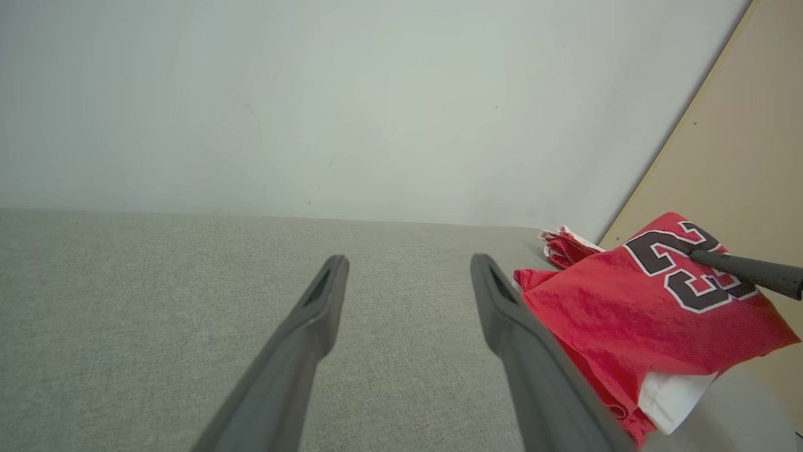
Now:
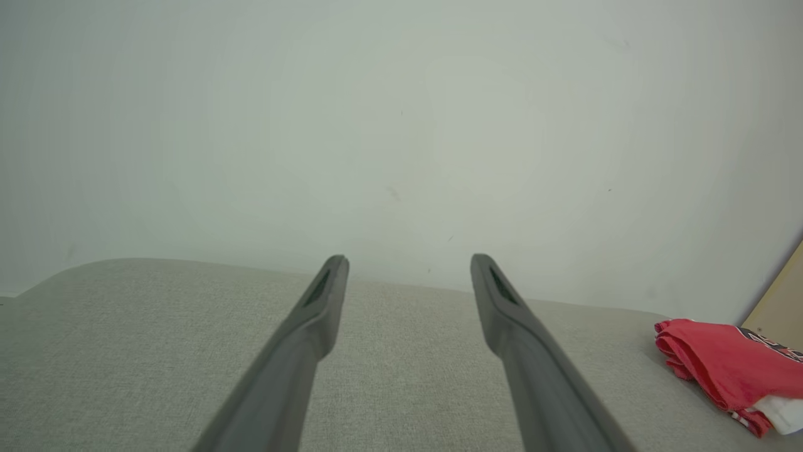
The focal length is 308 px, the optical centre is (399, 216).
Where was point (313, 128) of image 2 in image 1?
[115, 16]
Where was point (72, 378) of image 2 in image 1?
out of view
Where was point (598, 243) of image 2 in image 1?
[484, 166]
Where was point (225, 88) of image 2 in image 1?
out of view
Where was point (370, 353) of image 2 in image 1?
[164, 303]
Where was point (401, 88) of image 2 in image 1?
out of view
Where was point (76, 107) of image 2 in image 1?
out of view
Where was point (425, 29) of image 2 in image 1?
out of view
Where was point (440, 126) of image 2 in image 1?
[301, 22]
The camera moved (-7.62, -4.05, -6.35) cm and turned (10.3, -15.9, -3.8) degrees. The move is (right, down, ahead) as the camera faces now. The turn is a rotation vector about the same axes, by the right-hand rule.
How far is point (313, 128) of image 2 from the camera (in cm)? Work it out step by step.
Same point in image 1: (115, 16)
Lens distortion: too large to triangulate
Estimated depth ~ 58.1 cm
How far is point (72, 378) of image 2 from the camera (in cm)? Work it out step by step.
Same point in image 1: out of view, so can't triangulate
Estimated depth ~ 21.0 cm
